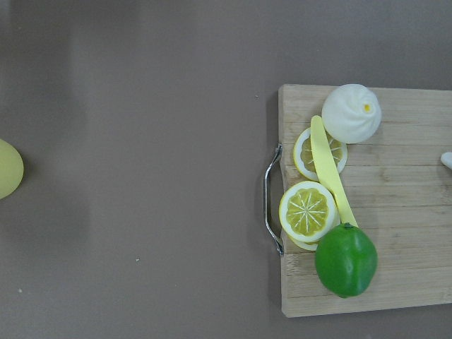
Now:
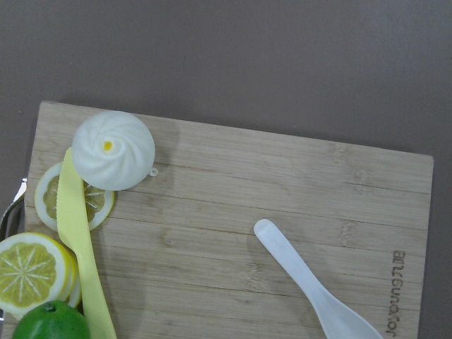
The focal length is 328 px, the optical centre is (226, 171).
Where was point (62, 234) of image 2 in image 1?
[322, 180]
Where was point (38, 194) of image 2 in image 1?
[296, 154]
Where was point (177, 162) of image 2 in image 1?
[383, 118]
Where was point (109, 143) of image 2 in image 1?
[367, 106]
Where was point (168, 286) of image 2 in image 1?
[391, 209]
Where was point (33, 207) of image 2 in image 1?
[292, 165]
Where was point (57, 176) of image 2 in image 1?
[307, 139]
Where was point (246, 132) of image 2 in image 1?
[424, 91]
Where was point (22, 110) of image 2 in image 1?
[258, 94]
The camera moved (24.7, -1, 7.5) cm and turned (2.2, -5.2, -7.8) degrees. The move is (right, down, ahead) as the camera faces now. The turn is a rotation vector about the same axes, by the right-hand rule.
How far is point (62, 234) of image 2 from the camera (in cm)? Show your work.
Match in image 1: (322, 180)
Lens distortion: small
Without the rotation = (322, 180) rotated by (-2.2, 5.2, 7.8) degrees = (352, 209)
Parallax in x = 352 − 62 = 290 px
Pixels from centre = 352 − 226 = 126 px
Depth = (focal length × move right − pixels from centre × move ahead) ÷ parallax = (328 × 24.7 − 126 × 7.5) ÷ 290 = (8101.6 − 945) ÷ 290 = 7156.6 ÷ 290 = 24.7 cm
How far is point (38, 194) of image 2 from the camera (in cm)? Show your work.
Match in image 1: (296, 154)
Lens distortion: small
Without the rotation = (296, 154) rotated by (-2.2, 5.2, 7.8) degrees = (329, 178)
Parallax in x = 329 − 38 = 291 px
Pixels from centre = 329 − 226 = 103 px
Depth = (focal length × move right − pixels from centre × move ahead) ÷ parallax = (328 × 24.7 − 103 × 7.5) ÷ 291 = (8101.6 − 772.5) ÷ 291 = 7329.1 ÷ 291 = 25.2 cm
